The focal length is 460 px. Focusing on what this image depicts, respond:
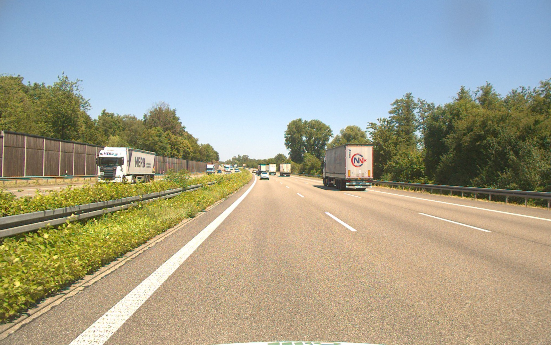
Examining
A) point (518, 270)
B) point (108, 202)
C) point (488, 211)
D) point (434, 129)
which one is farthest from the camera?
point (434, 129)

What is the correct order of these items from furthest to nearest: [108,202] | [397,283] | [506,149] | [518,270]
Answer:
[506,149] → [108,202] → [518,270] → [397,283]

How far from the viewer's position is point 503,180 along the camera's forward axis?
105ft

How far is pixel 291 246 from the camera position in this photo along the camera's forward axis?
992cm

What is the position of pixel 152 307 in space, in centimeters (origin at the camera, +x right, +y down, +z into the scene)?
(-149, 153, 539)

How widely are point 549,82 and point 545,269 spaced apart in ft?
165

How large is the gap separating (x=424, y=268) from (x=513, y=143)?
2865 cm

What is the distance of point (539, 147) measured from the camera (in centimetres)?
3344

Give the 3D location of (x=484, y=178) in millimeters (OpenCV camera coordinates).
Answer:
(14728, 613, 33409)

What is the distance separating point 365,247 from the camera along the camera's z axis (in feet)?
31.8

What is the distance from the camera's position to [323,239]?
36.3 ft

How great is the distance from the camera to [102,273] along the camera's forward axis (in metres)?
7.38

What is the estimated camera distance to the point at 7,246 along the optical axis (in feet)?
23.8

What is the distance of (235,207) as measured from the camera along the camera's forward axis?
2045 cm

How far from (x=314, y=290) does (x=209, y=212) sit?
42.5 feet

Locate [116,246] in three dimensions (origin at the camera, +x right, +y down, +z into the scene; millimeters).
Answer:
(-2862, 1280, 8089)

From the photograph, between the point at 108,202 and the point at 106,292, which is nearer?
the point at 106,292

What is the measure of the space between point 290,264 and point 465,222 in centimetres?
908

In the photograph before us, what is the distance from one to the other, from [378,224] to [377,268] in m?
6.74

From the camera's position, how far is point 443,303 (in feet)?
18.4

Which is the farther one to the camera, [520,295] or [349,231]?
[349,231]

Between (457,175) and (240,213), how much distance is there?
25776mm

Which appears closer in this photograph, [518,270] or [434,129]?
[518,270]
